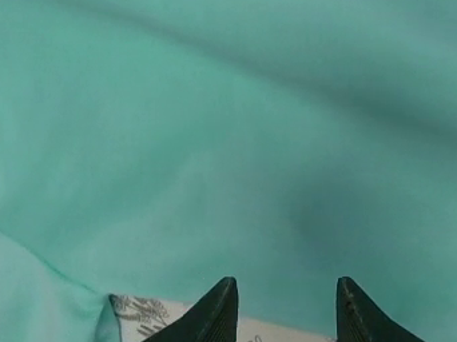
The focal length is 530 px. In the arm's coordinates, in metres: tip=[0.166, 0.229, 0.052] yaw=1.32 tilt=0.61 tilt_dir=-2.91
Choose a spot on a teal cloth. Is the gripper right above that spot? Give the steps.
Teal cloth: at (437, 98)
Spot straight below the gripper: (321, 239)
Gap right in the picture ≈ 0.036 m
Gap up in the picture ≈ 0.049 m
Picture right, in the arm's axes = (cos(yaw), sin(yaw)) = (cos(1.32), sin(1.32)) = (0.248, 0.969)
Picture up, in the arm's axes = (-sin(yaw), cos(yaw)) = (-0.969, 0.248)
Move = gap right · picture right + gap up · picture up = 0.036 · (0.248, 0.969) + 0.049 · (-0.969, 0.248) = (-0.039, 0.047) m
New position = tip + move = (0.166, 0.229) + (-0.039, 0.047) = (0.127, 0.276) m
Distance to move = √((-0.039)² + 0.047²) = 0.061 m
Lined up (within 0.02 m)? 0.061 ≥ 0.02, so no
